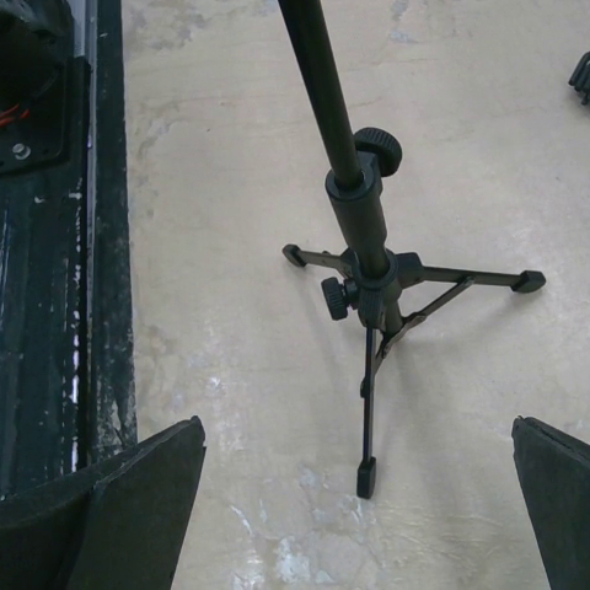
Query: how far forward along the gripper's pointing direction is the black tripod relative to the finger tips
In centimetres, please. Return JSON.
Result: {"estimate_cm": 11.0}
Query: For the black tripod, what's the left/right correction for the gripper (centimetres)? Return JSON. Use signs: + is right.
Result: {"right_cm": 1.4}
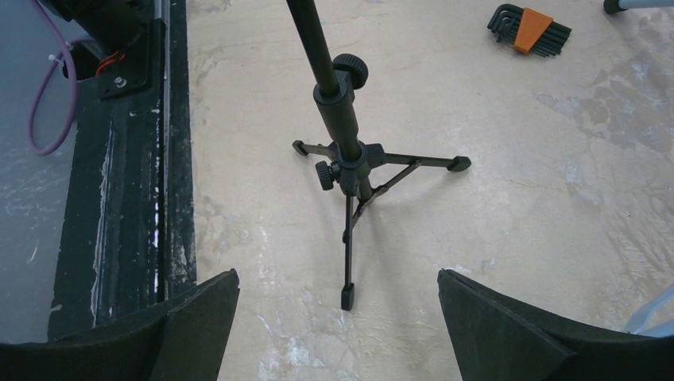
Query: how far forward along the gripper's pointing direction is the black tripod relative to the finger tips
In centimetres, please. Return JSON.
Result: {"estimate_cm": 9.4}
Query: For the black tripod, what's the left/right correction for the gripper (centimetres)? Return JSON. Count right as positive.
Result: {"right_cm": 0.2}
